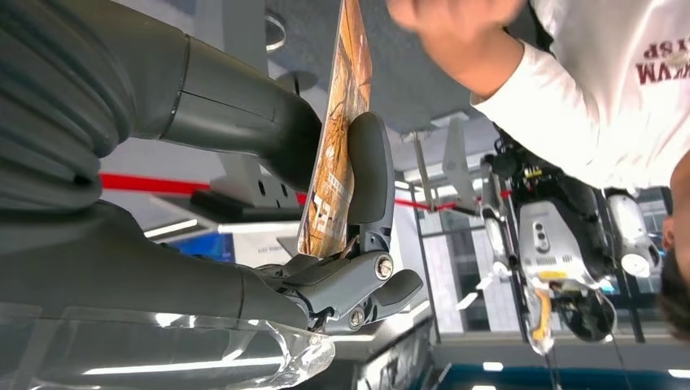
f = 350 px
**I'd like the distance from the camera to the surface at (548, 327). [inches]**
I'd estimate 56.8in.

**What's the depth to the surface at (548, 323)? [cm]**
145.0cm, roughly.

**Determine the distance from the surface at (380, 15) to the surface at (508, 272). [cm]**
Roughly 143.3cm in a straight line.

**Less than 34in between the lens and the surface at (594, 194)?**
no

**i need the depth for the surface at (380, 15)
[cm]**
Roughly 178.1cm.

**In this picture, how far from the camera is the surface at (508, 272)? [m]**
The depth is 1.684m.

